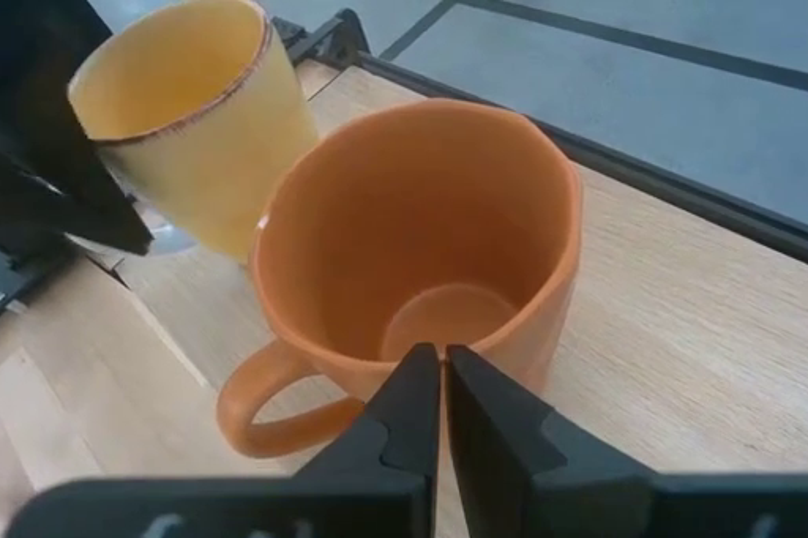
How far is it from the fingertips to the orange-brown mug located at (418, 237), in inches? 3.8 inches
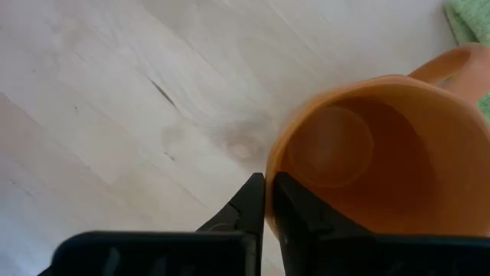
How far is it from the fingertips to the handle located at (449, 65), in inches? 4.2 inches
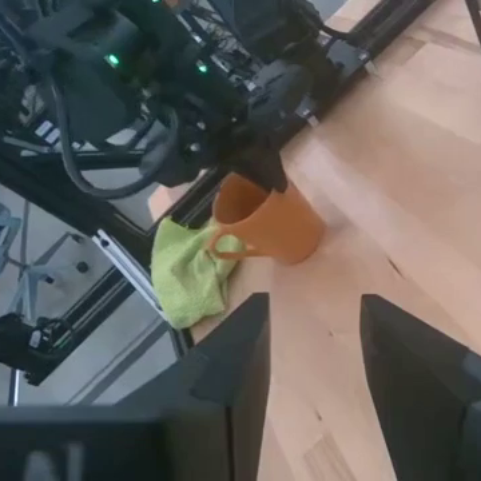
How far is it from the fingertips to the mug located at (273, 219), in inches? 13.3 inches
